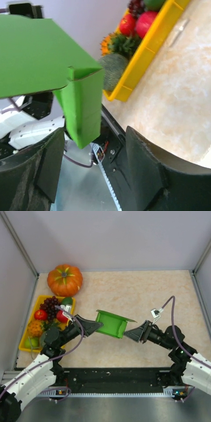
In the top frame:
how far is the spot at pixel column 90, row 105 from the box at column 82, row 114 in real life
[inches]
Answer: 0.4 in
How big is the depth gap between the spot at pixel column 88, row 30 and the box at column 82, row 114?
A: 22.5 in B: 33.0 in C: 48.3 in
Answer: A: 22.5 in
Camera distance of the spot at pixel column 107, row 182?
A: 10.8 in B: 19.3 in
Answer: B: 19.3 in
